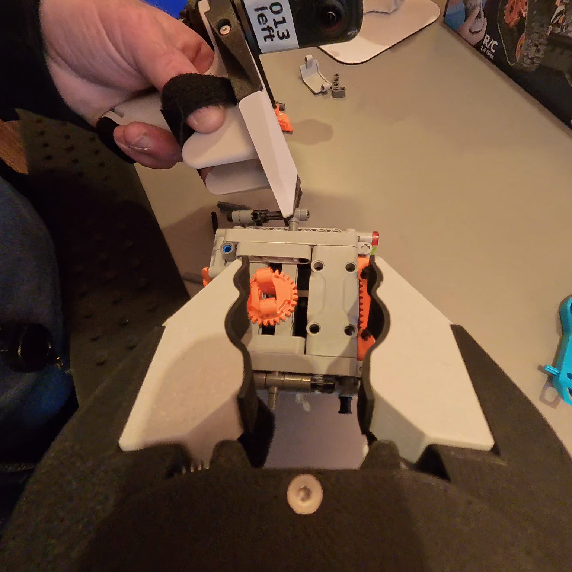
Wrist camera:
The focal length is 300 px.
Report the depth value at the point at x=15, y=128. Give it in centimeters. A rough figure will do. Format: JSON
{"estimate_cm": 42}
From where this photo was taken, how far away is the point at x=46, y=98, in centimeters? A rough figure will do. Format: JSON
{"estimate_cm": 21}
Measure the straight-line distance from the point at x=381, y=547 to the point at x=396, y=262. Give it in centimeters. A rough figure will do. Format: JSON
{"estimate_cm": 24}
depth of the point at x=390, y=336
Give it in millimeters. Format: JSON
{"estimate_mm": 85}
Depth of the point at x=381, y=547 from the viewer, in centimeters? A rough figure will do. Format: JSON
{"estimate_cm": 4}
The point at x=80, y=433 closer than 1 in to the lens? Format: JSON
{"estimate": false}
